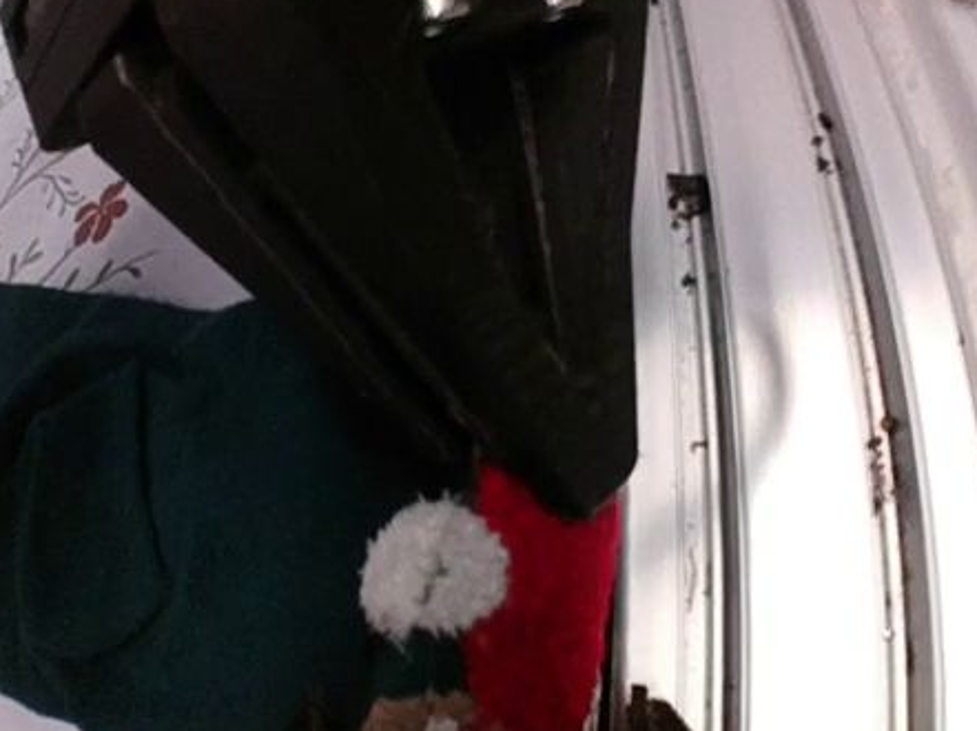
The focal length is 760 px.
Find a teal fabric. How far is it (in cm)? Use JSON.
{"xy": [118, 503], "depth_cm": 12.1}
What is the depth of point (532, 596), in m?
0.086
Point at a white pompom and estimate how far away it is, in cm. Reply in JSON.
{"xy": [437, 565], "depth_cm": 8.5}
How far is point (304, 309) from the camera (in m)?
0.087
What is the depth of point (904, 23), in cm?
14.0
